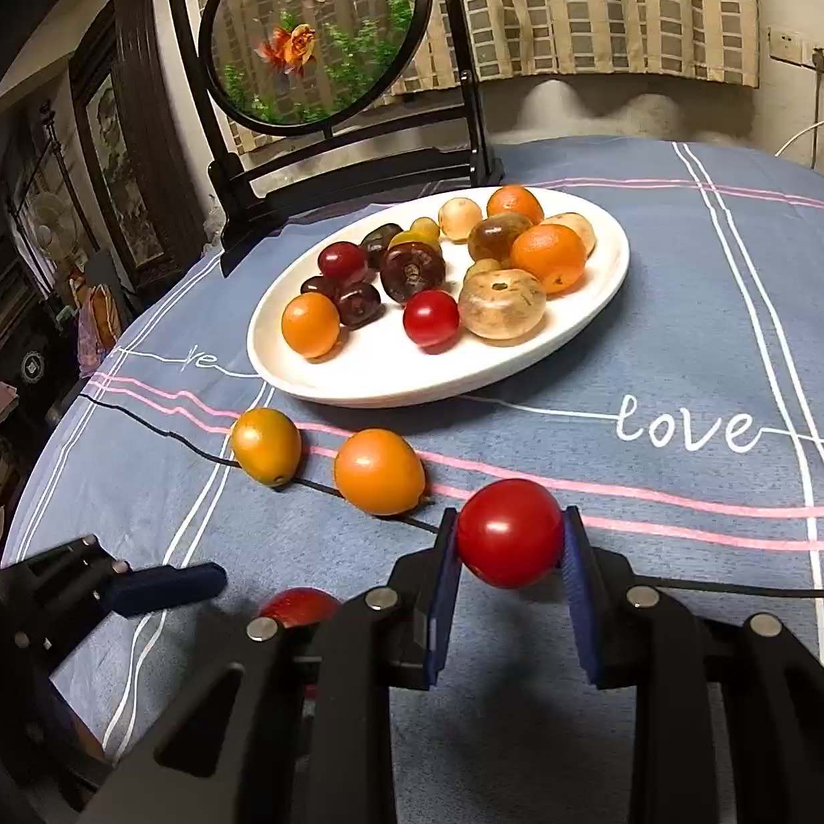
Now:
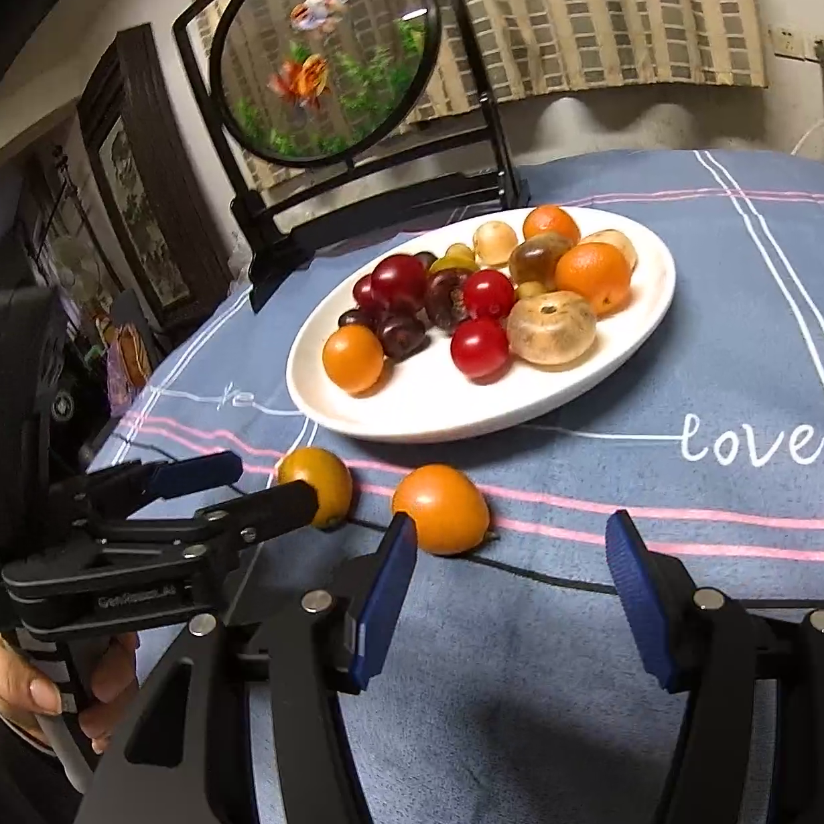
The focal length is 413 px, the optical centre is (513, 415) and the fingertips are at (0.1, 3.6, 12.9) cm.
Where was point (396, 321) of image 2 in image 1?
[355, 289]
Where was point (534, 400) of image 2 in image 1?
[479, 371]
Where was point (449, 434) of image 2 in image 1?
[394, 400]
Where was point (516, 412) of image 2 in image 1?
[460, 382]
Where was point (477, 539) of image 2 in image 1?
[412, 502]
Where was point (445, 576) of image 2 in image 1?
[381, 537]
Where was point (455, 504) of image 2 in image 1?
[393, 468]
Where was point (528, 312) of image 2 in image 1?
[480, 287]
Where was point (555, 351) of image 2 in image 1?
[503, 326]
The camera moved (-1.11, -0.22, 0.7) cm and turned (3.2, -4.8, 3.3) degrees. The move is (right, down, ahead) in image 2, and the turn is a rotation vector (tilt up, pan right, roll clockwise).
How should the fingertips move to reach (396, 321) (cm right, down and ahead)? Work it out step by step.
Match in image 1: (355, 289)
Lens distortion: too large to triangulate
Depth by eye ≈ 24.4 cm
Right of the camera ≈ -7.3 cm
Down from the camera ≈ -5.9 cm
From the fingertips = (right, down, depth) - fingertips = (-7.3, -5.9, 24.4) - (0.1, 3.6, 12.9) = (-7.4, -9.5, 11.5) cm
Between the fingers? no
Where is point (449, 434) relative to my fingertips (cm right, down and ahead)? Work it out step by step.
Match in image 1: (394, 400)
Lens distortion: too large to triangulate
Depth by eye ≈ 16.7 cm
Right of the camera = (x - centre x) · depth / focal length = (449 - 513) · 16.7 / 413 = -2.6 cm
Down from the camera = (y - centre y) · depth / focal length = (434 - 415) · 16.7 / 413 = 0.8 cm
From the fingertips = (right, down, depth) - fingertips = (-2.6, 0.8, 16.7) - (0.1, 3.6, 12.9) = (-2.7, -2.8, 3.8) cm
Between the fingers? no
